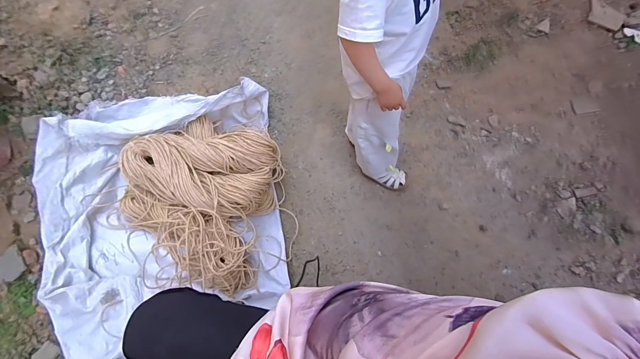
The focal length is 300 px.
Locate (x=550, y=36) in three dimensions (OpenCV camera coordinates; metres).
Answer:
(0.913, -0.569, 1.194)

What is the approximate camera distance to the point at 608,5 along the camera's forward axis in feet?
4.011

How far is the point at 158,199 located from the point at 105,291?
0.922 feet

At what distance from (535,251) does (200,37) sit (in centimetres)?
155.2

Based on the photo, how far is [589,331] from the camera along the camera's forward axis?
0.482 feet

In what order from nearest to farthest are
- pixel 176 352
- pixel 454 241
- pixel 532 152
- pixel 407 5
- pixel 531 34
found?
1. pixel 176 352
2. pixel 407 5
3. pixel 454 241
4. pixel 532 152
5. pixel 531 34

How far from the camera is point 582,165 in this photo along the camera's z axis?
1.006 m

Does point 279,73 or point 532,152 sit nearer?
point 532,152

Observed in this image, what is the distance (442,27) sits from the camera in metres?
1.315

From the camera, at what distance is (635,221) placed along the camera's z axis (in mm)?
907

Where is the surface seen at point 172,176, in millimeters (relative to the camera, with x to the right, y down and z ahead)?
(-448, -10, 914)

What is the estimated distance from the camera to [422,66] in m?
1.254

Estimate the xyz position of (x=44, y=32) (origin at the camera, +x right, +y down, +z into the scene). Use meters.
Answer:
(-1.163, -0.623, 1.272)

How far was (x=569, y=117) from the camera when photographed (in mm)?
1097

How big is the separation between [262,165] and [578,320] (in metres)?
0.850

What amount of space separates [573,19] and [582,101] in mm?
382

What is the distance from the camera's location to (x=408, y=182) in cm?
104.9

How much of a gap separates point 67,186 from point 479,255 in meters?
1.267

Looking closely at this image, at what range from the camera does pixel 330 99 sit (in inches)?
47.76

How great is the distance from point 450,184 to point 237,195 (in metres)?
0.705

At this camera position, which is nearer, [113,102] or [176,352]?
[176,352]

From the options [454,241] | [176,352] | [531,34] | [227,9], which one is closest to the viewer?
[176,352]

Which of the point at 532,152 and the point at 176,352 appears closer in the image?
the point at 176,352
